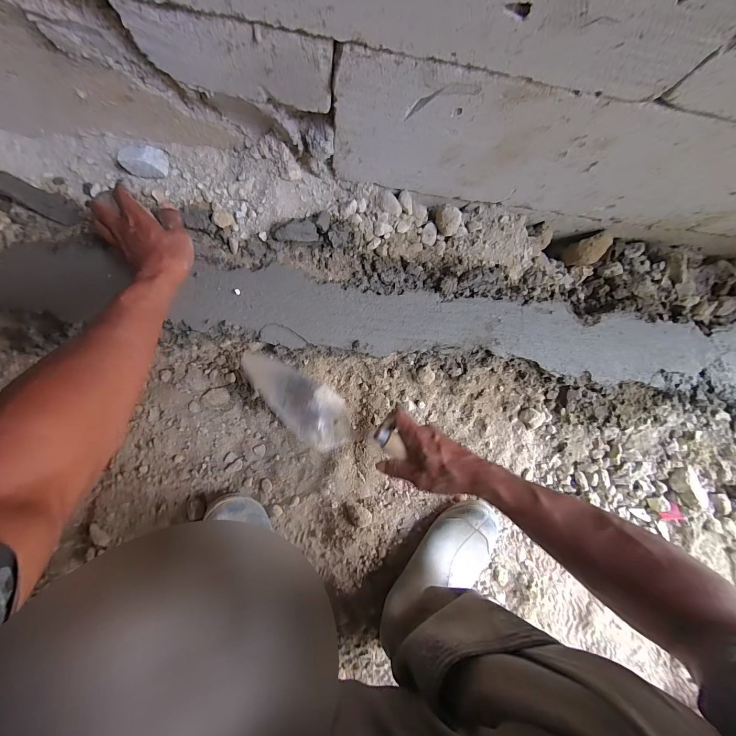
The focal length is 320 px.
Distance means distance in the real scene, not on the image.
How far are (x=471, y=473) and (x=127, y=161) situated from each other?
573 millimetres

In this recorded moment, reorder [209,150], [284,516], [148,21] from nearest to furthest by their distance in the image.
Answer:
[148,21] → [209,150] → [284,516]

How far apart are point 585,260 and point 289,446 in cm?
60.3

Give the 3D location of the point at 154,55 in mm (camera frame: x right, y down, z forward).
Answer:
(-197, -289, 292)

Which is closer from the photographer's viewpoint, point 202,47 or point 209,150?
point 202,47

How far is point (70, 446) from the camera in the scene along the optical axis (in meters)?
0.232

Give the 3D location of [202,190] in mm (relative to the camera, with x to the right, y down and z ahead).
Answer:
(-228, -244, 435)

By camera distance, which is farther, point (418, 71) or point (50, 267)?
point (50, 267)

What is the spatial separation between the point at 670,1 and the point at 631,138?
150mm

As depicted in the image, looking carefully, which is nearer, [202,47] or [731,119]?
[202,47]

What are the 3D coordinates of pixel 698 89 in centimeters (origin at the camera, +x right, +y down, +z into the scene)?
(29.4, -24.7, 28.1)

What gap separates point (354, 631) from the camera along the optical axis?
0.510 meters

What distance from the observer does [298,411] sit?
1.302 feet

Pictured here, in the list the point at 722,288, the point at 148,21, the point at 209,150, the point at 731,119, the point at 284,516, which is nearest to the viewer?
the point at 148,21

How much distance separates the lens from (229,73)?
0.302 meters

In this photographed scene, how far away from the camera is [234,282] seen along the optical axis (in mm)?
462

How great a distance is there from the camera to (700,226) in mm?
517

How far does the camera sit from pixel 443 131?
1.155ft

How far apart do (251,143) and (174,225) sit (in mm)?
147

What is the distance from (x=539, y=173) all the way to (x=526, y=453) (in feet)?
1.413

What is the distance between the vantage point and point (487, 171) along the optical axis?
416 millimetres

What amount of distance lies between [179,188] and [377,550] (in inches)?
24.14

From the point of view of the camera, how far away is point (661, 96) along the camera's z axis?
0.292 m
